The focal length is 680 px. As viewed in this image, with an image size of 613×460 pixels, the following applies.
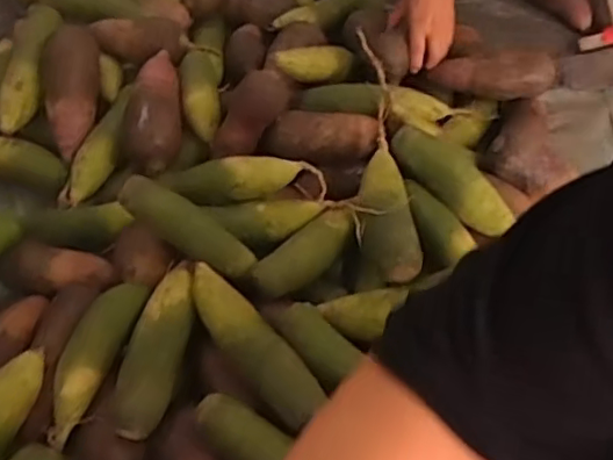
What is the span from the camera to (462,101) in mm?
1059

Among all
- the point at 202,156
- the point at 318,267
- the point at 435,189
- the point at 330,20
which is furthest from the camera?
the point at 330,20

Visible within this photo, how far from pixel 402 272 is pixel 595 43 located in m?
0.74

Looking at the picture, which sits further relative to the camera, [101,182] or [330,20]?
[330,20]

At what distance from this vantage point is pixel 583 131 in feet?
3.62

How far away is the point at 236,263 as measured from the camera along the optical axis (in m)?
0.79

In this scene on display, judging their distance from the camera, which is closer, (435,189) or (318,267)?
(318,267)

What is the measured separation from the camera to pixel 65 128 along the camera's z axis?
3.003 feet

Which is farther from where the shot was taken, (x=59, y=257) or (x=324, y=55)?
(x=324, y=55)

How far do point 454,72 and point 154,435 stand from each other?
0.68m

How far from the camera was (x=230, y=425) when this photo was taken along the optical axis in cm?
65.1

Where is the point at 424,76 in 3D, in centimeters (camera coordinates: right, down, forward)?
(18.2, -23.7, 105.5)

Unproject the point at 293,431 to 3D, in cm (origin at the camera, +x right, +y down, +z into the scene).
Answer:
(-1.3, 19.6, 66.5)

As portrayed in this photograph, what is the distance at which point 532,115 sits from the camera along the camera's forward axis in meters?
1.05

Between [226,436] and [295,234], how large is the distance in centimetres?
24.9

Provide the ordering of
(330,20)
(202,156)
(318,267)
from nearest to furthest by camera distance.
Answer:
(318,267) → (202,156) → (330,20)

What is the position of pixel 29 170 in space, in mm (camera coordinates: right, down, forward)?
(-386, -83, 949)

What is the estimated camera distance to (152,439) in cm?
67.0

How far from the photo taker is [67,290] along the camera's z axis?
0.81 meters

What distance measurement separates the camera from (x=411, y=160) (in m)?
0.88

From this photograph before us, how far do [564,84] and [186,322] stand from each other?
816 mm

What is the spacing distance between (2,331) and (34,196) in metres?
0.28

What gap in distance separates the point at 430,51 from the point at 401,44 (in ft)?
0.15
